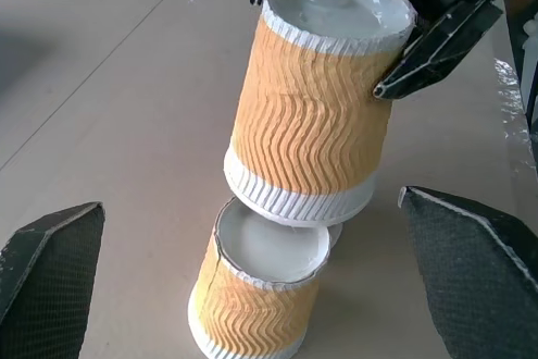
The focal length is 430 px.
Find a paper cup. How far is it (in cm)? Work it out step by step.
Position in the image: (309, 128)
Edges: (244, 82), (388, 117)
Span in pixels = √((388 - 244)² + (117 - 82)²) = 148 px
Actual span ≈ 5.9 cm
Distance = focal length · actual span / span in pixels = 430 · 5.9 / 148 = 17.1 cm
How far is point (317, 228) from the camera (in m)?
0.193
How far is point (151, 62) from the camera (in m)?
0.403
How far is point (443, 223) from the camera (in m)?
0.085
